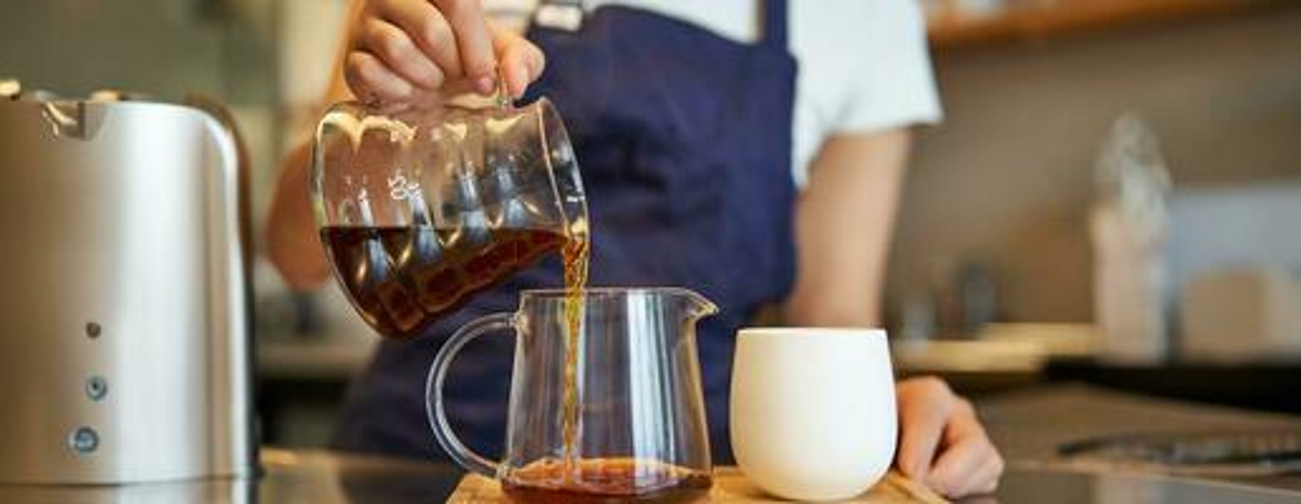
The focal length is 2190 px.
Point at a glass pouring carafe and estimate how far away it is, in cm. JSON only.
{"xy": [439, 202], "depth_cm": 108.0}
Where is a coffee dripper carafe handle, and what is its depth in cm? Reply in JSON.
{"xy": [437, 391], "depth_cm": 105.5}
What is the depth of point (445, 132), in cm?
109.8
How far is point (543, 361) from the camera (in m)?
1.039
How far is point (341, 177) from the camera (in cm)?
109.5
